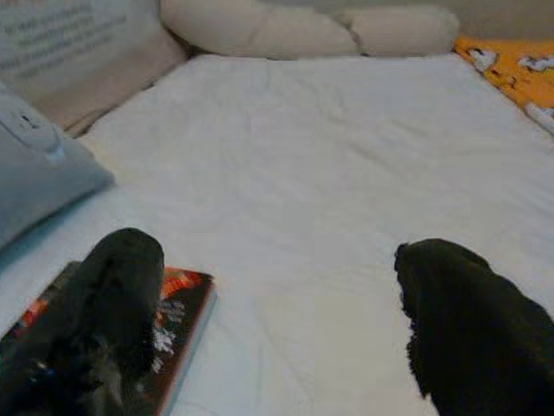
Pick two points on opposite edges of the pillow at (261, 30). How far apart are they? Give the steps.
True span ≈ 49.9 cm
Edges: (160, 2), (347, 54)
Span in pixels = sqrt((347 - 160)^2 + (54 - 2)^2) = 194 px
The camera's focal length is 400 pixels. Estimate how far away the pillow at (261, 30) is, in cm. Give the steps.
Depth = focal length * true span / span in pixels = 400 * 49.9 / 194 = 102.9 cm
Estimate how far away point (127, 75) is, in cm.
85.6
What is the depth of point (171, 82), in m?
0.91
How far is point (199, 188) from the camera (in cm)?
51.1
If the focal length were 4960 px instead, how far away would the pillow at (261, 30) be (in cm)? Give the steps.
Depth = focal length * true span / span in pixels = 4960 * 49.9 / 194 = 1275.8 cm
